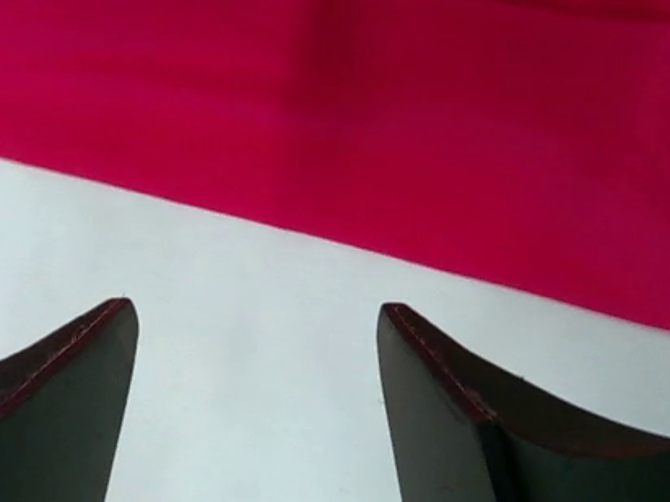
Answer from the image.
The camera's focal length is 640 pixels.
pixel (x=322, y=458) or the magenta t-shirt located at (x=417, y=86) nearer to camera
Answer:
magenta t-shirt located at (x=417, y=86)
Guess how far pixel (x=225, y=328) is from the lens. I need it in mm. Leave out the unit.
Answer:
320
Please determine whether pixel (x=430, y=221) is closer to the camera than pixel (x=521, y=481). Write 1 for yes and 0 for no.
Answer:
0
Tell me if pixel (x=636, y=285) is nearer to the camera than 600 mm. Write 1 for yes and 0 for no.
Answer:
1
